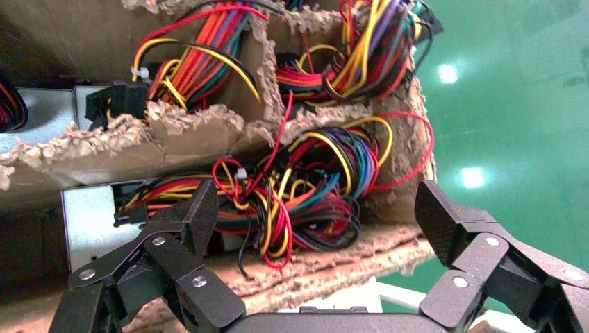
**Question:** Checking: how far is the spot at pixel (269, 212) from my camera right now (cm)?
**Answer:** 17.3 centimeters.

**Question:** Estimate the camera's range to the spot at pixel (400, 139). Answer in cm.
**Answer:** The depth is 19.4 centimeters.

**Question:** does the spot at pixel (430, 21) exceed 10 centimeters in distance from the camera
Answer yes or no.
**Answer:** yes

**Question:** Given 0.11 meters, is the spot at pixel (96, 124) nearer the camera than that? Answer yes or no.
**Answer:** no

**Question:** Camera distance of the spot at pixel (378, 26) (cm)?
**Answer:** I'd estimate 15.0 centimeters.

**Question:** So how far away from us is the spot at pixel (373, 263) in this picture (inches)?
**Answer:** I'd estimate 6.4 inches.

